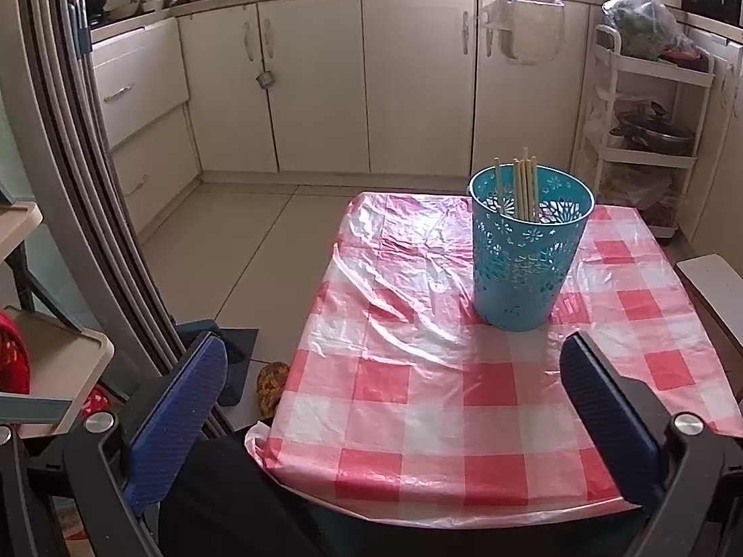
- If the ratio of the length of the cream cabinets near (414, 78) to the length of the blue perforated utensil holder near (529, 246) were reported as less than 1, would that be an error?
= yes
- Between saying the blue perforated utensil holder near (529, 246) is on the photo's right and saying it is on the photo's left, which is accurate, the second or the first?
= the first
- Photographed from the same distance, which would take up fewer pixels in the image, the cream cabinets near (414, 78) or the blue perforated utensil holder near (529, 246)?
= the blue perforated utensil holder
